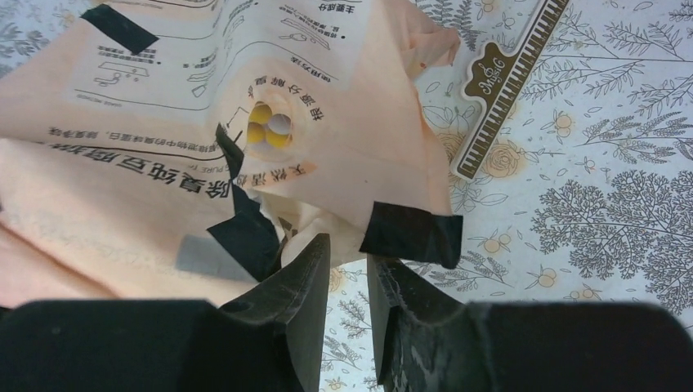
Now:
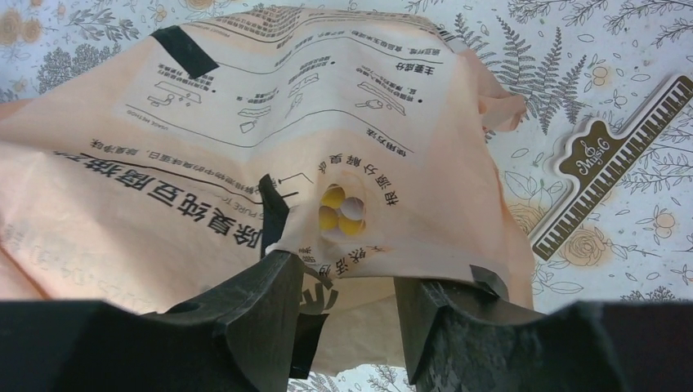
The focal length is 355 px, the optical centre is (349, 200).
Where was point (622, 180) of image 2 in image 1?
[522, 93]
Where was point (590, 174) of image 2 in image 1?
[493, 92]
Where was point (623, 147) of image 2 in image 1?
[517, 62]
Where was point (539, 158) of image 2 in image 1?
[450, 88]
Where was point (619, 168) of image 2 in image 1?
[517, 83]
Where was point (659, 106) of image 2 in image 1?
[539, 20]
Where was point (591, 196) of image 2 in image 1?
[498, 112]
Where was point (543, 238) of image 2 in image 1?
[465, 159]
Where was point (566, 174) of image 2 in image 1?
[473, 96]
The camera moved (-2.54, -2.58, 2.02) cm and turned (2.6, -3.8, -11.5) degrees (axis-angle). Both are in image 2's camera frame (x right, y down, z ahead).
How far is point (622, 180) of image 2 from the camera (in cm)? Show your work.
In image 1: (522, 93)
Lens distortion: small
Corrected for the turn = (522, 93) rotated by (-2.6, 3.8, 11.5) degrees = (567, 146)
Disparity in x = 567 - 622 = -55 px
Pixels from centre = 567 - 349 = 218 px
Depth = (focal length · move right - pixels from centre · move ahead) / disparity = (355 · (-2.54) - 218 · 2.02) / (-55) = (-901.7 - 440.36) / (-55) = -1342.06 / (-55) = 24.4 cm
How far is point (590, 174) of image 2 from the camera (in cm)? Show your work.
In image 1: (493, 92)
Lens distortion: small
Corrected for the turn = (493, 92) rotated by (-2.6, 3.8, 11.5) degrees = (537, 140)
Disparity in x = 537 - 590 = -53 px
Pixels from centre = 537 - 349 = 188 px
Depth = (focal length · move right - pixels from centre · move ahead) / disparity = (355 · (-2.54) - 188 · 2.02) / (-53) = (-901.7 - 379.76) / (-53) = -1281.46 / (-53) = 24.2 cm
